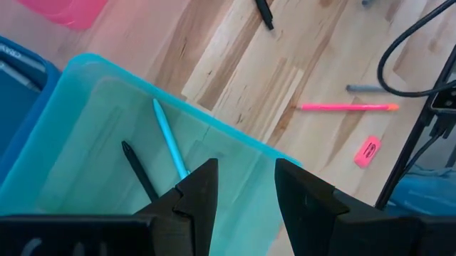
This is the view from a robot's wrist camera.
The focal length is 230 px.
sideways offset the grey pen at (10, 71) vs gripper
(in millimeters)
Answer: left 230
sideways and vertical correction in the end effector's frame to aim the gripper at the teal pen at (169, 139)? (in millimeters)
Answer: left 82; down 50
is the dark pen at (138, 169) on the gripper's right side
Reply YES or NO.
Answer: NO
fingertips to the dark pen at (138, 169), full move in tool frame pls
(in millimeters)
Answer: left 117; down 80; forward 141
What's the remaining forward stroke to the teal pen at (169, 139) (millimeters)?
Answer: 158
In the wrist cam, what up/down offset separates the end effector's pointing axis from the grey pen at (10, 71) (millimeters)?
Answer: up 32
